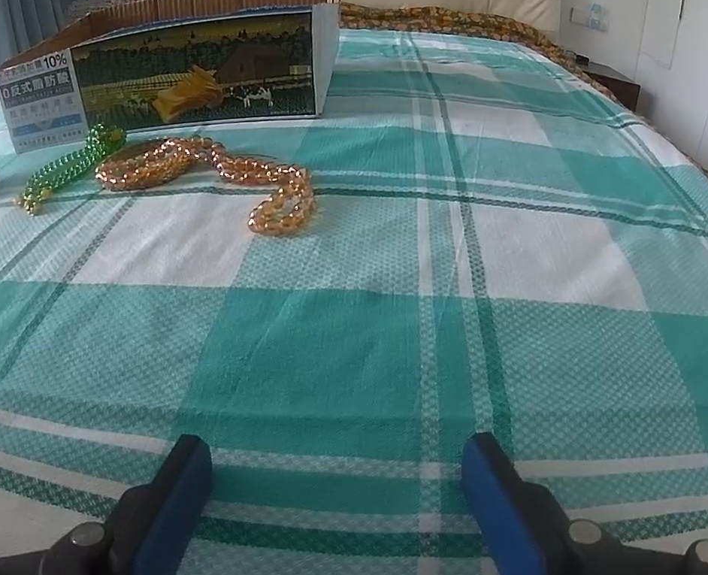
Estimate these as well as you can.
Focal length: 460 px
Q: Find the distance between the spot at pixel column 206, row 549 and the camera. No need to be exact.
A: 0.10 metres
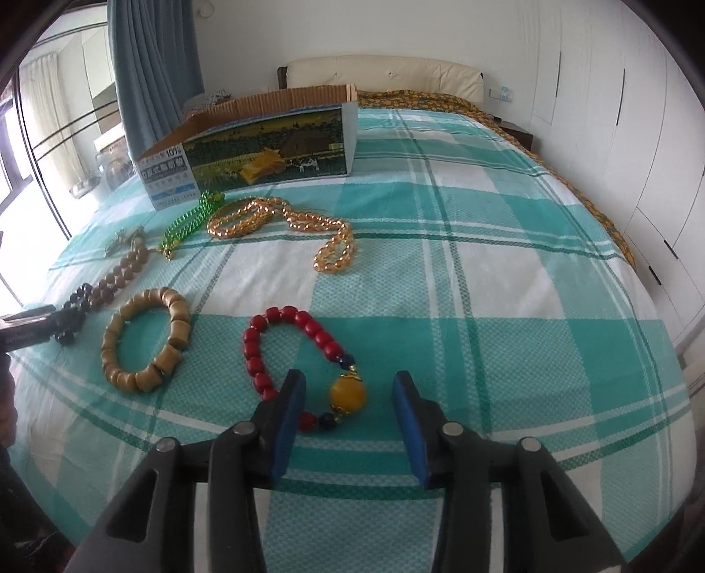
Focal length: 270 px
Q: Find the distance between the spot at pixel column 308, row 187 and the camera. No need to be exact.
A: 0.27 metres
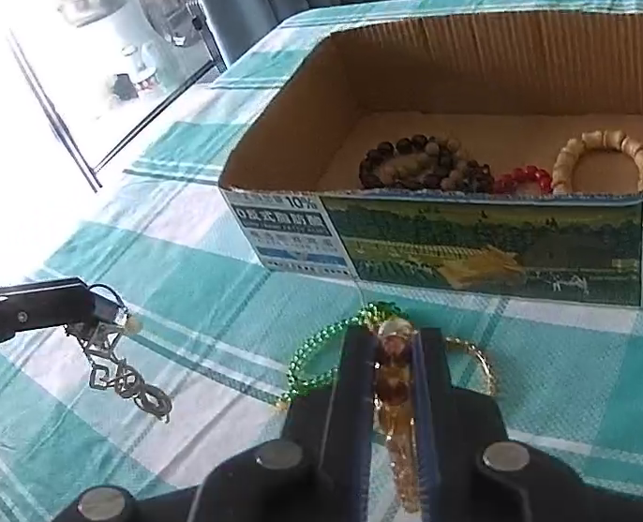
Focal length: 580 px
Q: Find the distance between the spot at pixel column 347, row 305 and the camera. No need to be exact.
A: 0.38 metres
